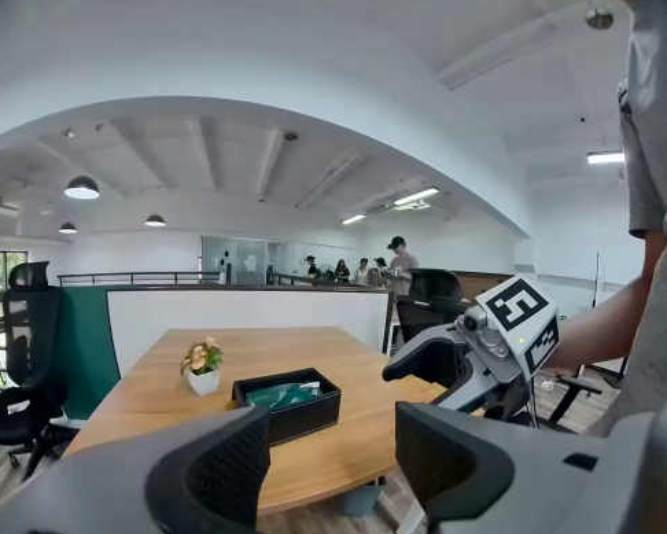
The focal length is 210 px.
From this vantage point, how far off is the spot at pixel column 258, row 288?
115.6 centimeters.

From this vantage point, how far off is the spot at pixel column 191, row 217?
544.8 centimeters.

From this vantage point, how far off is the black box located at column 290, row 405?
33.1 centimeters.

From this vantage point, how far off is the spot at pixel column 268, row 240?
629.2 centimeters.

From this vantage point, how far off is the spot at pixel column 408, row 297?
115.1 centimeters.

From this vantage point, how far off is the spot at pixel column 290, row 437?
32.6 centimeters.

